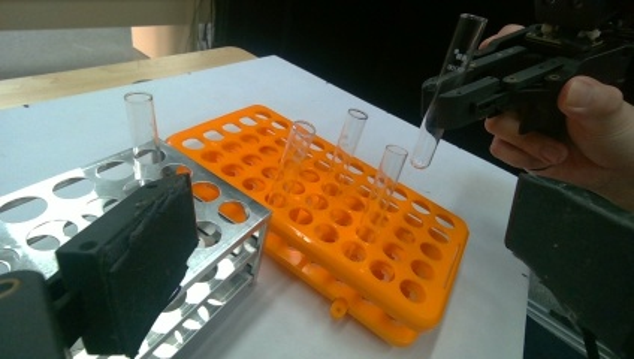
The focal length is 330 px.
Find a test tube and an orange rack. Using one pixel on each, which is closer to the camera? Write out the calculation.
Test tube: pixel (470, 27), depth ≈ 18.4 cm
Orange rack: pixel (386, 278), depth ≈ 22.0 cm
Comparison: 18.4 < 22.0
Answer: test tube
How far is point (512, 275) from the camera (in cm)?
31.0
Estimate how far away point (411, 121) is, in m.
1.16
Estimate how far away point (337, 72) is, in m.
1.27
